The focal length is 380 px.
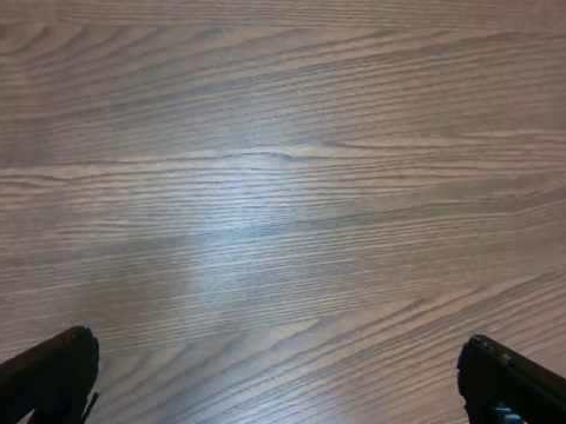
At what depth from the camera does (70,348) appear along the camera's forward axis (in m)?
0.084

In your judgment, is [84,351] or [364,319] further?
[364,319]

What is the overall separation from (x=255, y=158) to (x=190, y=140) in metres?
0.060

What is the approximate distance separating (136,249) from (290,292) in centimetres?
13.9

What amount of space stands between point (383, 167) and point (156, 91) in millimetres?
228

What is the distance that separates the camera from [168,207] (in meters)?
0.328

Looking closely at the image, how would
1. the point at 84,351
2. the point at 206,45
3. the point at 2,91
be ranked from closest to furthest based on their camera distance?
the point at 84,351 → the point at 2,91 → the point at 206,45

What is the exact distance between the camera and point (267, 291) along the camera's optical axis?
1.120ft

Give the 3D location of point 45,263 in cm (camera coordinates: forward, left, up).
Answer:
(29.9, 18.8, -4.1)

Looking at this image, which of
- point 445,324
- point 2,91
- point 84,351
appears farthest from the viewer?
point 445,324

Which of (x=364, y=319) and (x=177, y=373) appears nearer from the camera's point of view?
(x=177, y=373)

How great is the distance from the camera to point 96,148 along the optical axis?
319 mm

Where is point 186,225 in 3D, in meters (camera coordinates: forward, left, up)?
(0.331, 0.083, -0.012)

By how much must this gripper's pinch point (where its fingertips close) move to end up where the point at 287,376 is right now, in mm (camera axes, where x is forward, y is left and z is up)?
(242, -5, -111)

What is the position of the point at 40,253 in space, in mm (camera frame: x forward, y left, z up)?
(299, 191, -33)

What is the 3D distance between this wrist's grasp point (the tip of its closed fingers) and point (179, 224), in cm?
25.1

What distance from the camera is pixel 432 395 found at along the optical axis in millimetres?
370

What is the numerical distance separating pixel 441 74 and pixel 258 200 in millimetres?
251

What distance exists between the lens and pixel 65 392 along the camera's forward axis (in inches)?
3.24

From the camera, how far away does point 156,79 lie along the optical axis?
33.9 cm

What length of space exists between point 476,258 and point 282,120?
0.816ft

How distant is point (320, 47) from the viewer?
38.5 cm

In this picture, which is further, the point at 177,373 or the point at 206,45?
the point at 206,45

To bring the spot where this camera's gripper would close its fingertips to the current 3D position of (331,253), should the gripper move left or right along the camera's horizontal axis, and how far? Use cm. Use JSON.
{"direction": "right", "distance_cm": 4.7}

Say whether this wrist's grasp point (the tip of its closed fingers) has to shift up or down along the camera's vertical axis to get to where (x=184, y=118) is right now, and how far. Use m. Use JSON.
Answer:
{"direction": "up", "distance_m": 0.118}

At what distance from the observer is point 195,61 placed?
350mm

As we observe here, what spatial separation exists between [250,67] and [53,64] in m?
0.169
